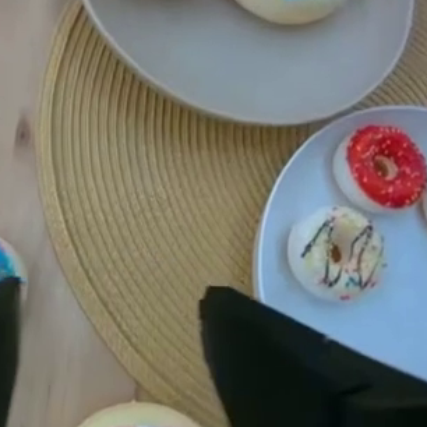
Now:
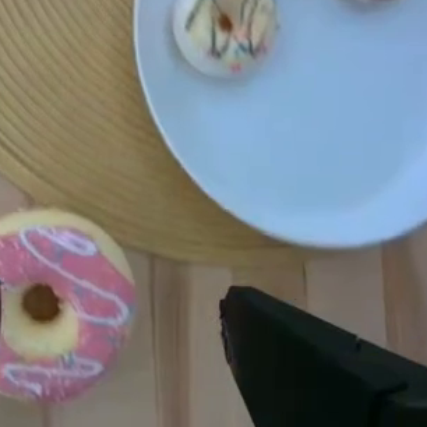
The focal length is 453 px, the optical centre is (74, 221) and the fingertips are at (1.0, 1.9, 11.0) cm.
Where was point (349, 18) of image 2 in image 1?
out of view
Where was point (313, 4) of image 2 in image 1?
[415, 246]
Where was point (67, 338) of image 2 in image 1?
out of view
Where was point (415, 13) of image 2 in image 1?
out of view
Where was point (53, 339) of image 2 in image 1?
out of view
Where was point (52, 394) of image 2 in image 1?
out of view
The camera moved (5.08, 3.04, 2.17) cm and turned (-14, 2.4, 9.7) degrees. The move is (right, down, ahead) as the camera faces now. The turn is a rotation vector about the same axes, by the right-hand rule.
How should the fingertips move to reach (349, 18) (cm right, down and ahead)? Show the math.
Same point in image 1: out of view, so can't triangulate
Depth ≈ 22.4 cm
Right of the camera ≈ 13.8 cm
Down from the camera ≈ -10.1 cm
Offset = (right, down, depth) − fingertips = (13.8, -10.1, 22.4) − (1.0, 1.9, 11.0) = (12.8, -12.0, 11.4) cm
Between the fingers? no
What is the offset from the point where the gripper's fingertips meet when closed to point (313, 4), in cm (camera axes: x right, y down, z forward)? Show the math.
Same point in image 1: (415, 246)
Lens distortion: small
Without the rotation = (415, 246) rotated by (14, -2.4, -9.7) degrees = (386, 79)
Parallax in y = 79 − 4 = 75 px
Pixels from centre = 79 − 221 = -142 px
Depth = (focal length × move down − pixels from centre × move ahead) ÷ parallax = (453 × 3.04 − (-142) × 2.17) ÷ 75 = (1377.12 − (-308.14)) ÷ 75 = 1685.26 ÷ 75 = 22.5 cm
Right of the camera ≈ 12.0 cm
Down from the camera ≈ -10.9 cm
Offset = (right, down, depth) − fingertips = (12.0, -10.9, 22.5) − (1.0, 1.9, 11.0) = (11.0, -12.8, 11.5) cm
Between the fingers? no
